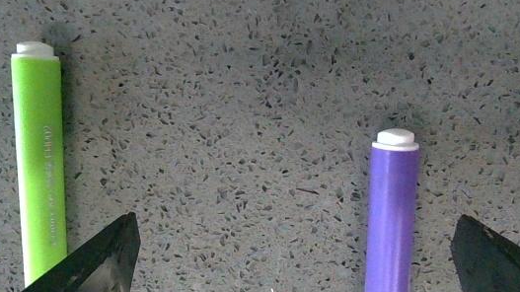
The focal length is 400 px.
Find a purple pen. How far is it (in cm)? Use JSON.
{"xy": [396, 149], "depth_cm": 12.7}
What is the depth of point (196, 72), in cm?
14.1
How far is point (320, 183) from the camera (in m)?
0.141
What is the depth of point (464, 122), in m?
0.134
